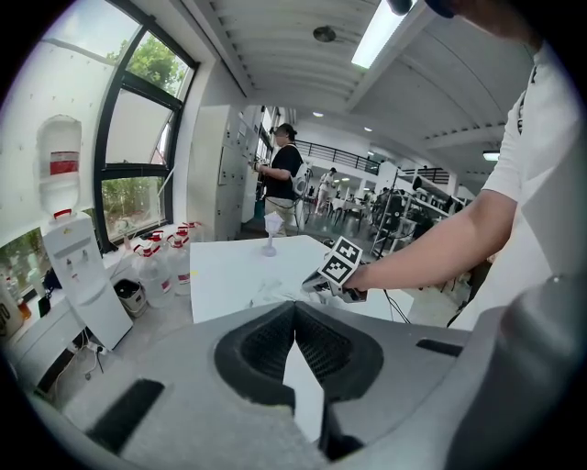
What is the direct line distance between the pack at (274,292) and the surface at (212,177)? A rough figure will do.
roughly 152 centimetres

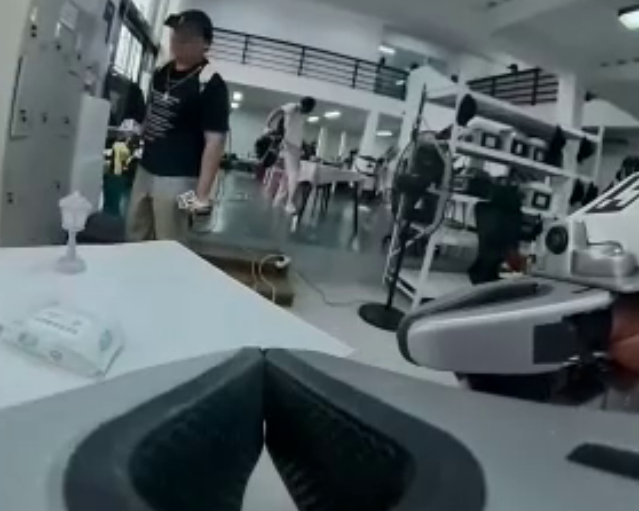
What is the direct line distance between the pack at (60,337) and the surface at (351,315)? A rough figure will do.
roughly 239 centimetres

